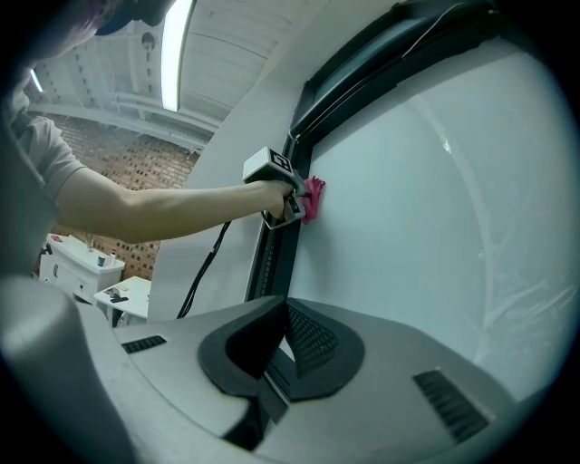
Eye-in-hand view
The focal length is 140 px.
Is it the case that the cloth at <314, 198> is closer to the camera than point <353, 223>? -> No.
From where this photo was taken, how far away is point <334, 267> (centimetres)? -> Approximately 26.5 cm.
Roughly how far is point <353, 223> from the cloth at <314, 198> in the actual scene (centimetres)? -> Approximately 14.5 cm.
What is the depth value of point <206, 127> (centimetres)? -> Approximately 133.5 cm.
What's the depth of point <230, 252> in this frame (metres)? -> Approximately 0.383 m.
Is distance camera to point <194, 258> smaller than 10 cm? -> No.
